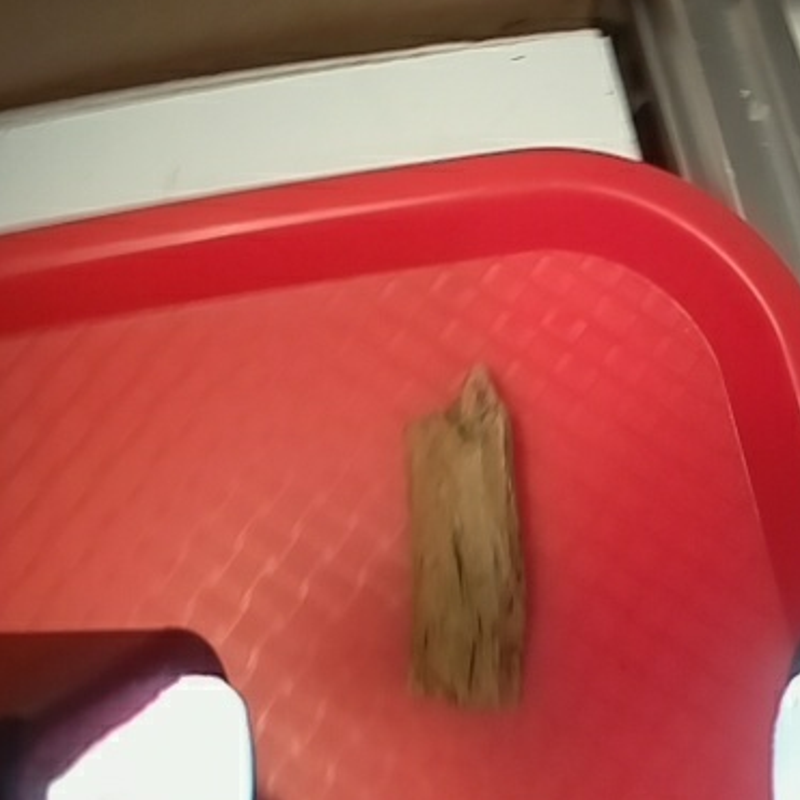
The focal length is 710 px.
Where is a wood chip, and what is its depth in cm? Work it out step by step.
Pixel: (469, 546)
Opposite edges: (462, 383), (471, 706)
Span in pixels = √((471 − 462)² + (706 − 383)²) = 323 px
Physical span ≈ 6.2 cm
Distance = focal length × physical span ÷ span in pixels = 710 × 6.2 ÷ 323 = 13.6 cm
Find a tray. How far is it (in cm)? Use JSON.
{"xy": [108, 438], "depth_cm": 14.7}
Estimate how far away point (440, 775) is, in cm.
13.5
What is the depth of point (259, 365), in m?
0.152
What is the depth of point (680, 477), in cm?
15.0
